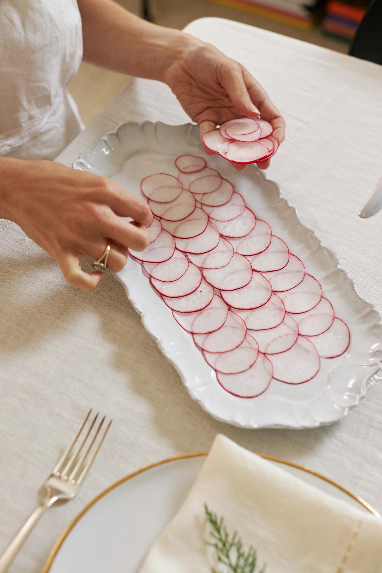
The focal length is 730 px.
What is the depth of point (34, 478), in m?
0.47
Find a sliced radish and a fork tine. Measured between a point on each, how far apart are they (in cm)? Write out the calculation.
Sliced radish: at (234, 357), depth ~ 51.7 cm
Fork tine: at (70, 447), depth ~ 47.7 cm
Difference in the image plane ~ 12.3 cm
Depth difference = 51.7 - 47.7 = 4.0 cm
Total distance = sqrt(difference in the image plane**2 + depth difference**2) = sqrt(12.3**2 + 4.0**2) = 12.9 cm
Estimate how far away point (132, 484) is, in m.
0.46
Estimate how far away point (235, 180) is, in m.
0.63
